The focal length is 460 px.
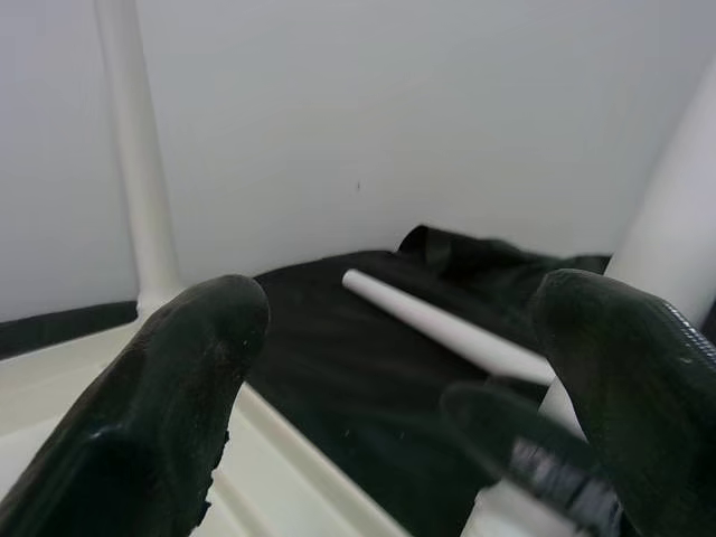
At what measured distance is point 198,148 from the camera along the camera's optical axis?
0.474m

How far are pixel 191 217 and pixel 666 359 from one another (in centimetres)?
48.3

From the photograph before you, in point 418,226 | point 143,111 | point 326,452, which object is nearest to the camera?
point 326,452

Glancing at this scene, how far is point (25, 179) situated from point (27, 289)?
0.100m

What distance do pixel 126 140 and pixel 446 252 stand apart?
0.409 metres

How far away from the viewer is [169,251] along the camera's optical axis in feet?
1.557

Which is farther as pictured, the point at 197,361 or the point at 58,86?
the point at 58,86

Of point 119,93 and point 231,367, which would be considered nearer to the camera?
point 231,367

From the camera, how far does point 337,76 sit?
55.5cm

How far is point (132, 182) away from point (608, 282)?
44.9cm

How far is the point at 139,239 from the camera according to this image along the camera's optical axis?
453 mm

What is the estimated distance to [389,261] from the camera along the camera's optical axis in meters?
0.674

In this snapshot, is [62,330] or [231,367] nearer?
[231,367]

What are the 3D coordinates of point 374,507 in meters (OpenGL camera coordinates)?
(0.006, -0.139, -0.258)

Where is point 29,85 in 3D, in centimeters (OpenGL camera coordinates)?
(-28.1, 14.9, -38.3)

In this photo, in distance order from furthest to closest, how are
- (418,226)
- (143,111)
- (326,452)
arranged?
(418,226) → (143,111) → (326,452)

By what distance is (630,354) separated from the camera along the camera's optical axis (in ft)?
0.230

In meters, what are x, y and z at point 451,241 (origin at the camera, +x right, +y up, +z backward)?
(0.126, 0.032, -0.653)

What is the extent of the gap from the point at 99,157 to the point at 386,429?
352mm

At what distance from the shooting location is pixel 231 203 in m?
0.515

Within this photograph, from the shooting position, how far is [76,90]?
1.308ft

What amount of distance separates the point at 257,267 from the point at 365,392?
0.790 ft

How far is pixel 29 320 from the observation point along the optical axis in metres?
0.428
